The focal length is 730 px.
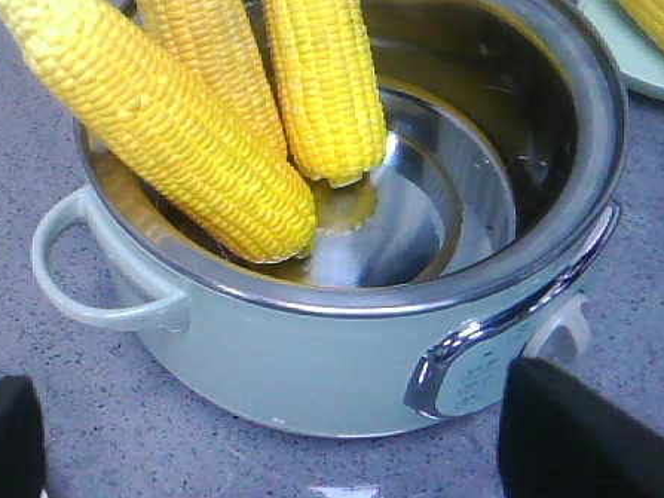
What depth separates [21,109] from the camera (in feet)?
1.619

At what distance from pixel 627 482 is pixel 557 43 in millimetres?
301

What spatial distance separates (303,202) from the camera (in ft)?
1.113

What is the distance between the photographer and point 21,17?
0.818 ft

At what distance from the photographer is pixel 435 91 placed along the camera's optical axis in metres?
0.424

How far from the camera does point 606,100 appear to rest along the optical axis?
0.328 m

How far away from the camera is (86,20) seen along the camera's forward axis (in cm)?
25.8

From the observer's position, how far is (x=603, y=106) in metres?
0.326

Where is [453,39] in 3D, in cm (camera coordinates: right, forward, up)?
(6.5, 39.8, 11.2)

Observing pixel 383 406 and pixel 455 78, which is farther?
pixel 455 78

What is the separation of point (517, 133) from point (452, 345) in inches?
5.78

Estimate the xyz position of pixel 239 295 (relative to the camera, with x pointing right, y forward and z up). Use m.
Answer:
(-0.033, 0.264, -0.017)

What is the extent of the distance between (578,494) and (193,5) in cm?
27.7

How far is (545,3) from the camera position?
362 mm

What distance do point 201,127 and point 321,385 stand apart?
0.115m

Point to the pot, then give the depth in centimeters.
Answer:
[303, 366], 28.8 centimeters

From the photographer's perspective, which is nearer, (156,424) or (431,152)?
(156,424)
